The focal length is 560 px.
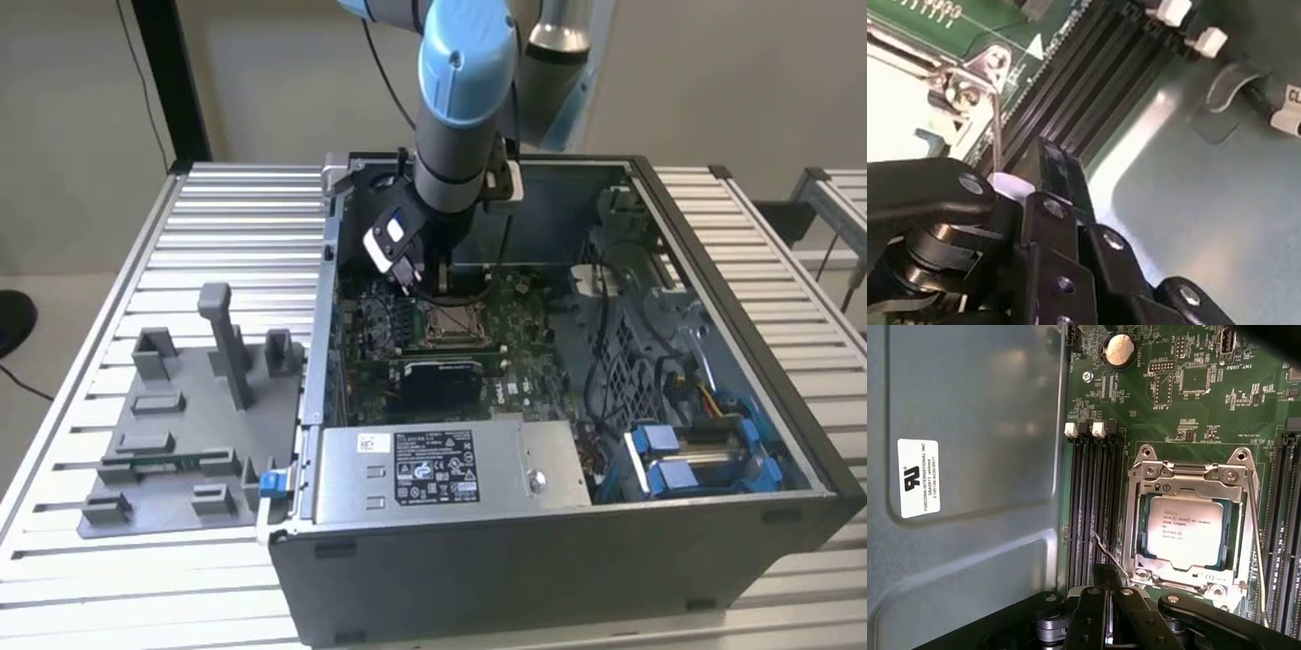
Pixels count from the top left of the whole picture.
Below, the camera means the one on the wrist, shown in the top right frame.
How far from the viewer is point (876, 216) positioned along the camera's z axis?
8.4cm

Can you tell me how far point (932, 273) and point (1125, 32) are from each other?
0.344ft

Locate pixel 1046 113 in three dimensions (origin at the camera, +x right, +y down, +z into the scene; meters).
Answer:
(-0.012, -0.016, 0.183)

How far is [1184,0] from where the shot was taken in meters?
0.159

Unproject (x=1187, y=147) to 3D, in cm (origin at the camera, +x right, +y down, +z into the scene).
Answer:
(3.5, -0.5, 19.5)

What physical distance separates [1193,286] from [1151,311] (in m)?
0.029

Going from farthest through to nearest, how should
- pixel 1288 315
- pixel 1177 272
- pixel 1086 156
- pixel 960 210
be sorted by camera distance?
pixel 1086 156 > pixel 1177 272 > pixel 1288 315 > pixel 960 210

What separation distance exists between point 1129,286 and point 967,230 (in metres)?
0.032

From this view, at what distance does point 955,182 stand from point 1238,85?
10.9cm

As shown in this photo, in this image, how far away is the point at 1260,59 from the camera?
0.181 m

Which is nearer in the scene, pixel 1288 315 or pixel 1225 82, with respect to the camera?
pixel 1288 315

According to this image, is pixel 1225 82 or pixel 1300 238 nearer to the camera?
pixel 1300 238

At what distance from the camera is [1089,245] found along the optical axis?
0.119 m

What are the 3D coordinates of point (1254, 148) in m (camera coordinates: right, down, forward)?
(0.052, -0.004, 0.178)

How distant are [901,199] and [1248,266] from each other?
11.3cm

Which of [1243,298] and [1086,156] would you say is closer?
[1243,298]

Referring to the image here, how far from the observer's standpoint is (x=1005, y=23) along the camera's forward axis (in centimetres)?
15.8

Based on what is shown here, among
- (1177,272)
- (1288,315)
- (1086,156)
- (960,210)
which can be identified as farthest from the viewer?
(1086,156)

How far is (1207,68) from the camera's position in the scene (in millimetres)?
193

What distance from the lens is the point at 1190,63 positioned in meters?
0.198

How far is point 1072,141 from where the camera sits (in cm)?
19.5

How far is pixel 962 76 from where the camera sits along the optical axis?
6.18 inches

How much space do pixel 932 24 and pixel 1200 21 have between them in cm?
7.7
